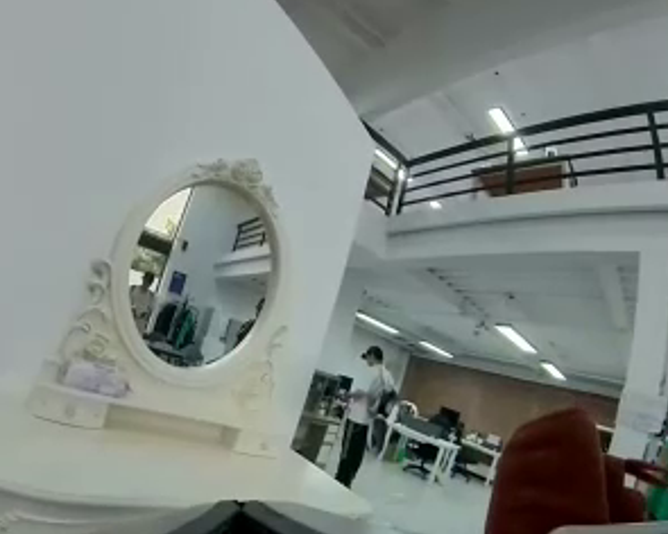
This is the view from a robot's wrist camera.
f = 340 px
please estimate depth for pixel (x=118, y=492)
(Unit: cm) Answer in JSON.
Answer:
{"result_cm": 40}
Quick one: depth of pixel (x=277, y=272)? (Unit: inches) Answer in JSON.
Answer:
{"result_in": 42}
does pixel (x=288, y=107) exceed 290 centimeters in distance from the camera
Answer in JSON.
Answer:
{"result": false}
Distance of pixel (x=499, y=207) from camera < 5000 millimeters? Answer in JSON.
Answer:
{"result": true}
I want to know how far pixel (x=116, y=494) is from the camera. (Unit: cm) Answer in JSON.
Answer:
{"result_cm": 39}
